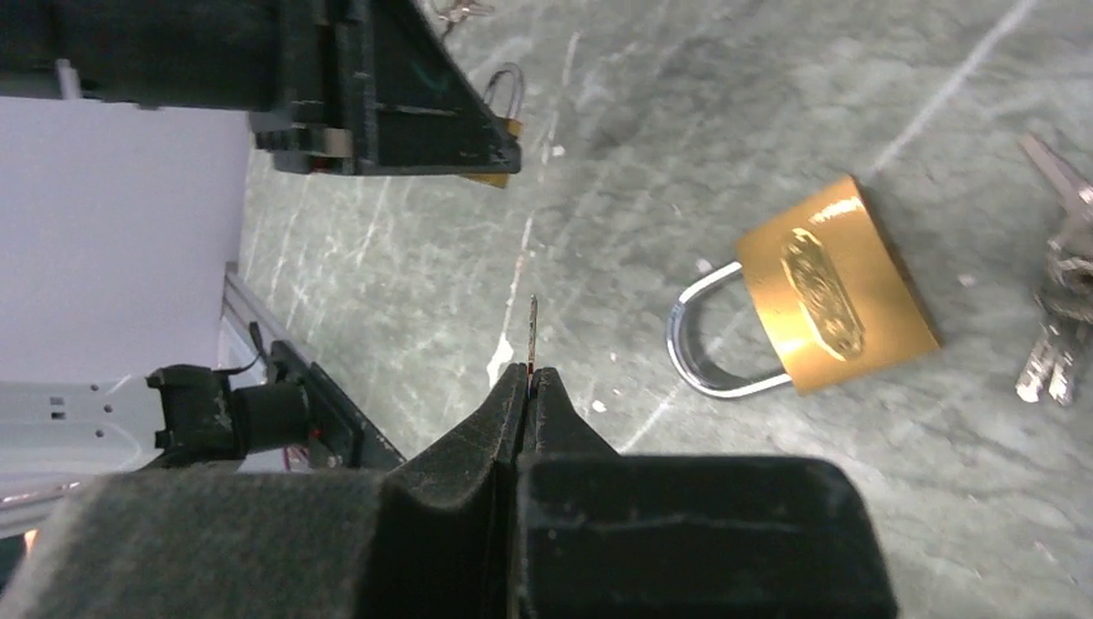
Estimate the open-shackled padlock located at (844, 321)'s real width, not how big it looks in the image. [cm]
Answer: Around 6.5 cm
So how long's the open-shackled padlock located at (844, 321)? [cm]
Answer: Around 9.6 cm
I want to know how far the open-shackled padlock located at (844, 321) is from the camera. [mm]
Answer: Around 197 mm
